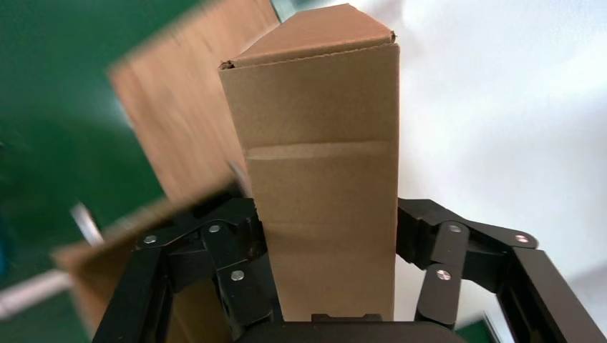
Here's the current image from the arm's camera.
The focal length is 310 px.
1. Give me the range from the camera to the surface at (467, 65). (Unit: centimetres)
44.8 cm.
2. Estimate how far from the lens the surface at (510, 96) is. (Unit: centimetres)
44.9 cm.
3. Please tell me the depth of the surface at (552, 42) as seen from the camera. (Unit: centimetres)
42.9 cm.
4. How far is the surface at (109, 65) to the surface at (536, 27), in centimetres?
65.3 cm.
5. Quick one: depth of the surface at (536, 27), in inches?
16.9 in.
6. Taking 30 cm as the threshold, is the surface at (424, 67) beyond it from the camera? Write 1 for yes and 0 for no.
1
